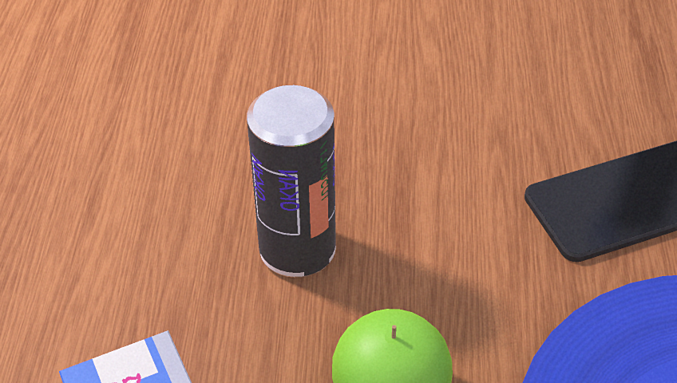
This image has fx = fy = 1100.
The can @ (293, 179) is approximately 5.1 centimetres in width.
